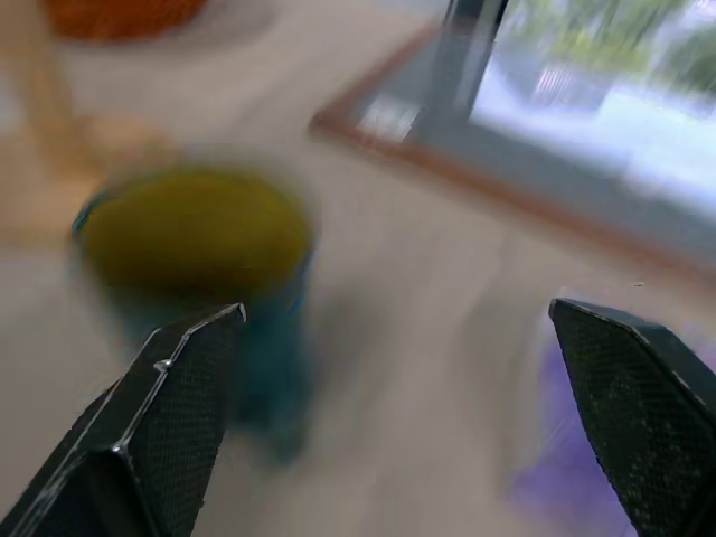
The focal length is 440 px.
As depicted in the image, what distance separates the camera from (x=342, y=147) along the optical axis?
0.30 meters

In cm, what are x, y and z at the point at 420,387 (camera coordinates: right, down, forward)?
(2.8, 5.0, 18.4)

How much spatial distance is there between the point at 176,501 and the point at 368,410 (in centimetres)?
11.5

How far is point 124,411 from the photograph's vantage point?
0.06 metres

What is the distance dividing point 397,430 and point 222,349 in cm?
10.5

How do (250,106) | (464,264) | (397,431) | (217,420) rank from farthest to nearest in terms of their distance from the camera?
(250,106), (464,264), (397,431), (217,420)

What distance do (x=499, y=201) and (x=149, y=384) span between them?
0.25m

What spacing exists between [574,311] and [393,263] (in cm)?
14.0

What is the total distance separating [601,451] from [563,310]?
1.16 inches

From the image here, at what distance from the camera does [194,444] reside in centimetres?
7.3

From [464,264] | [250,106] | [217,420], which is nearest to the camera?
[217,420]

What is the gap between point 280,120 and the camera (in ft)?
1.05

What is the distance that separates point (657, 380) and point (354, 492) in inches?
4.54

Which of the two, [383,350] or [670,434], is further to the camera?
[383,350]

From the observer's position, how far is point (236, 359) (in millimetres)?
95

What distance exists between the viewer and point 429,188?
280 millimetres

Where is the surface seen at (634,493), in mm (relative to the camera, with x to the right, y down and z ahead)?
(47, 37, 72)

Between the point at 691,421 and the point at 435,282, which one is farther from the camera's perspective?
the point at 435,282

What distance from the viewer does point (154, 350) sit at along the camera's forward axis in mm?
72

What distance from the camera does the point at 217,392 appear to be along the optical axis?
0.275ft

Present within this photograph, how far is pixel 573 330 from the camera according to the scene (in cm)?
9.3

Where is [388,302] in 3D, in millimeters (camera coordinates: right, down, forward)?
(17, 16, 211)
